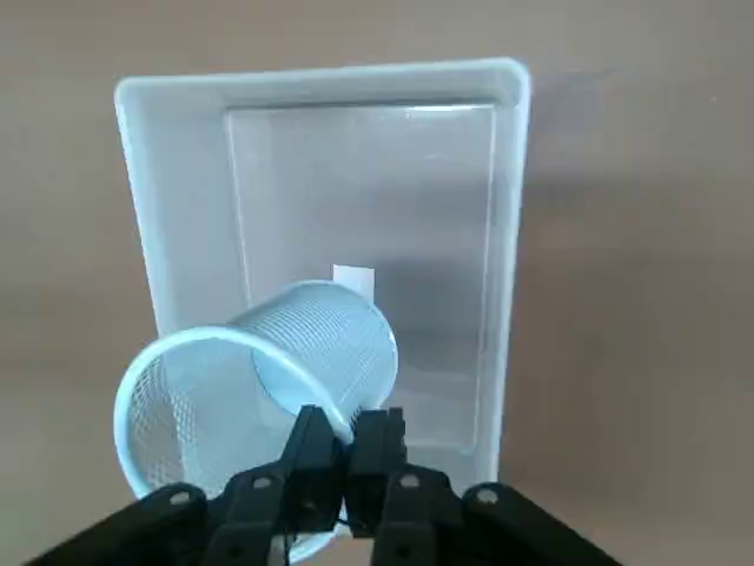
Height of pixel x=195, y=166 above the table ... 42 mm.
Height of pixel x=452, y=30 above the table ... 0 mm.
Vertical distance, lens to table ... 352 mm.
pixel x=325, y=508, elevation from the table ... 269 mm.
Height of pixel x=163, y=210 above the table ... 81 mm.
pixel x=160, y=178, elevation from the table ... 79 mm.
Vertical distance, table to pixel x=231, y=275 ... 17 mm.
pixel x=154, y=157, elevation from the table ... 82 mm.
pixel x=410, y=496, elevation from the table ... 276 mm.
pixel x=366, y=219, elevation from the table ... 0 mm.
